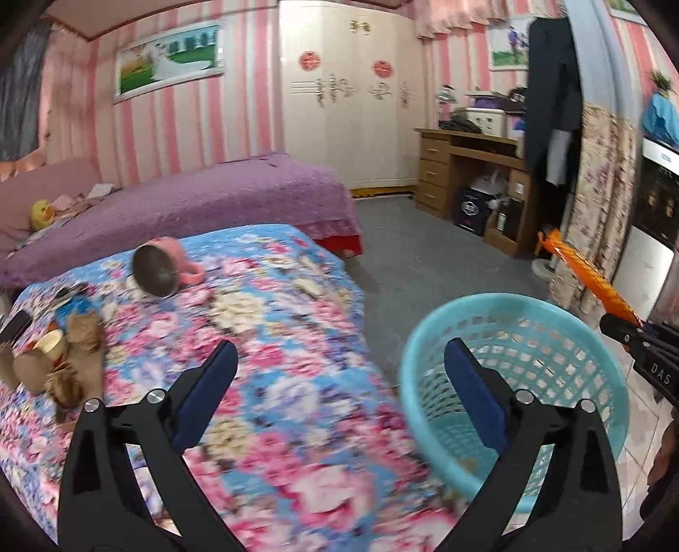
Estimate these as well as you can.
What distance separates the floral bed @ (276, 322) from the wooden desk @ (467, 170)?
It's about 207 centimeters.
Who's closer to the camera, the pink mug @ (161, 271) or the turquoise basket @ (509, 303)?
I'd say the turquoise basket.
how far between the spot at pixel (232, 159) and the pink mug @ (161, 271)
They're about 266 centimeters apart.
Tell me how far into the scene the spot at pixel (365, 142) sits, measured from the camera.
The depth is 237 centimeters.
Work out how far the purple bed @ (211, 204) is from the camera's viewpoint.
It's about 89 centimeters away.
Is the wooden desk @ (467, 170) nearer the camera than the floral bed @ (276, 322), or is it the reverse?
The floral bed is in front.
